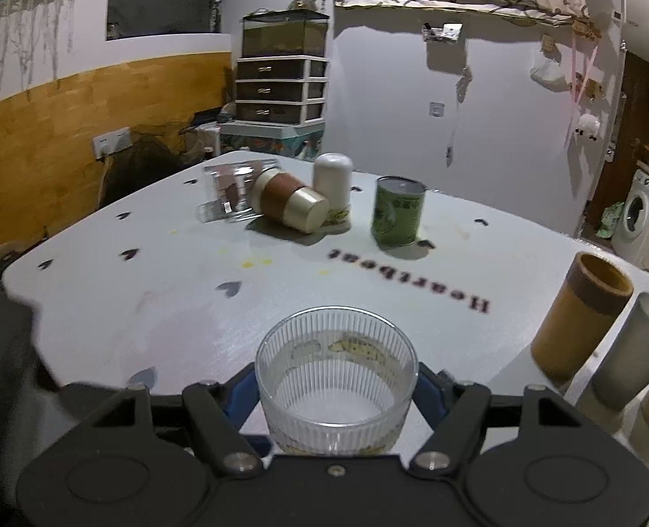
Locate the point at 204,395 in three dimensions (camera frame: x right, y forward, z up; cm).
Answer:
(-3.5, 8.4, -3.7)

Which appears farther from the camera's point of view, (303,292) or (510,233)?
(510,233)

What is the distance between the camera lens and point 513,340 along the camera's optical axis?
30.2 cm

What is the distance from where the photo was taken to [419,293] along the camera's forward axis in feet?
1.193

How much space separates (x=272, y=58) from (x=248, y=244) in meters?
0.951

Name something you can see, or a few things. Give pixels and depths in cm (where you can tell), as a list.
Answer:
- clear ribbed glass goblet [337, 377]
- tan cylindrical cup [579, 315]: 22.1 cm
- green tin can [398, 212]: 42.2 cm
- grey tumbler [636, 353]
- white worktop [376, 280]: 38.0 cm

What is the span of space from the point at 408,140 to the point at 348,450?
1241 mm

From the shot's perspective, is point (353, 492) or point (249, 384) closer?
point (353, 492)

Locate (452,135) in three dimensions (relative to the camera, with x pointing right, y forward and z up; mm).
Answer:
(462, 1075, 479)

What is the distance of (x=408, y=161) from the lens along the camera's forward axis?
3.973 feet

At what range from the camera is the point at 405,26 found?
939mm

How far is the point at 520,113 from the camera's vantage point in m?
0.904

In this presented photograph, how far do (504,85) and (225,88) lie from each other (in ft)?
3.994

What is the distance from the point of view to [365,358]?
0.483 feet

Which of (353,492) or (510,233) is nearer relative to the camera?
(353,492)

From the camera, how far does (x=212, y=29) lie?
1.226m

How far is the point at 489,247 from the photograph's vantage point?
463 mm

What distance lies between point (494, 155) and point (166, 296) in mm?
1133
